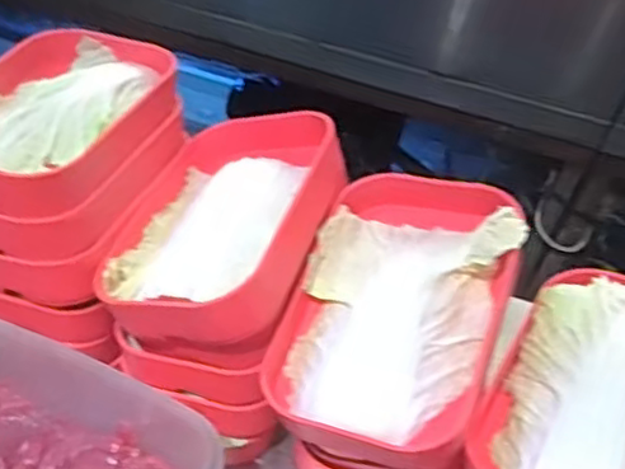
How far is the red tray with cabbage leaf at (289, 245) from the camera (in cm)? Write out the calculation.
Edges: (301, 112), (184, 346)
True size ~ 17.5 cm
Apparent size = sqrt((301 - 184)**2 + (346 - 112)**2) = 262 px
Focal length ~ 760 px
Distance = focal length * true size / apparent size = 760 * 17.5 / 262 = 50.8 cm
